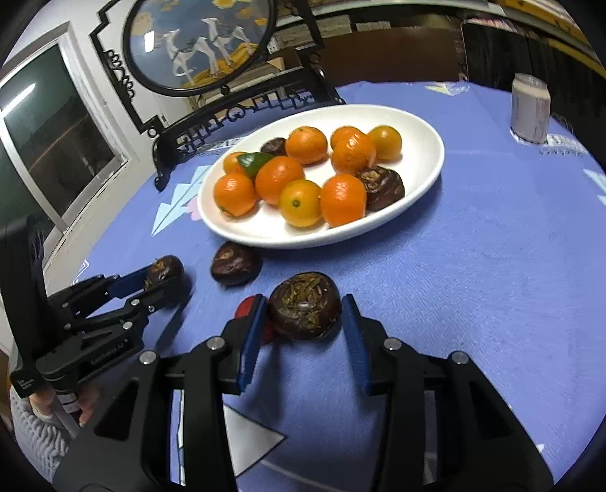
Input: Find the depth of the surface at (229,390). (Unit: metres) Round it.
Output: Somewhere near 0.06 metres.
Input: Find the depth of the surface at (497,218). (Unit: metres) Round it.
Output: Somewhere near 0.14 metres.
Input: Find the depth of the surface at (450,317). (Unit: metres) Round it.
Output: Somewhere near 0.11 metres.
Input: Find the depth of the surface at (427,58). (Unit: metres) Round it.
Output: Somewhere near 0.65 metres.
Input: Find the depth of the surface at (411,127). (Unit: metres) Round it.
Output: Somewhere near 0.22 metres.
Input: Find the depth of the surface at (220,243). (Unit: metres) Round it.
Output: Somewhere near 0.22 metres.
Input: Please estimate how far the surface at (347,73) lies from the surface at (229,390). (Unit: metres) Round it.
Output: My estimate is 1.16 metres.
